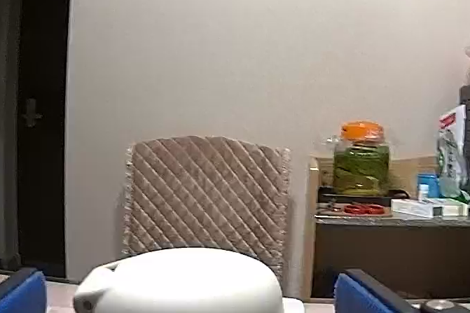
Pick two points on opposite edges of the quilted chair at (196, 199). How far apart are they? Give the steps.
Real span: about 42.7 cm
Edges: (124, 187), (289, 215)
Span in pixels = sqrt((289 - 124)^2 + (215 - 187)^2) = 167 px
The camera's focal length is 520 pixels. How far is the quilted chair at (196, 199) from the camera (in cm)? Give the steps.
Depth = focal length * real span / span in pixels = 520 * 42.7 / 167 = 133.0 cm
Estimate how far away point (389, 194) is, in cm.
131.6
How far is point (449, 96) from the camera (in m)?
1.30
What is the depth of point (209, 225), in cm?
130.5
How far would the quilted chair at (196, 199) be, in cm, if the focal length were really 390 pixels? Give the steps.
Depth = focal length * real span / span in pixels = 390 * 42.7 / 167 = 99.7 cm
